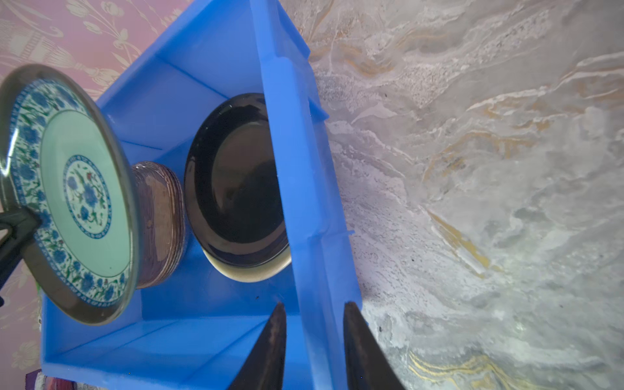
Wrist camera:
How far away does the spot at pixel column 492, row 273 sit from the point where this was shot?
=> ~14.5 centimeters
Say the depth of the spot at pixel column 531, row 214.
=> ~13.9 centimeters
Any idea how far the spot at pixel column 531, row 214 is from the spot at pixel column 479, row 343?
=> ~8.6 centimeters
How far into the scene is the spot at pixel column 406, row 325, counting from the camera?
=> ~16.7 centimeters
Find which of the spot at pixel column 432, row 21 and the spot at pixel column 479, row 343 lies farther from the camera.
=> The spot at pixel column 432, row 21
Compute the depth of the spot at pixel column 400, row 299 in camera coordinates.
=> ~17.0 centimeters
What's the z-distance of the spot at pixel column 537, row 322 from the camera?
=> ~13.4 centimeters
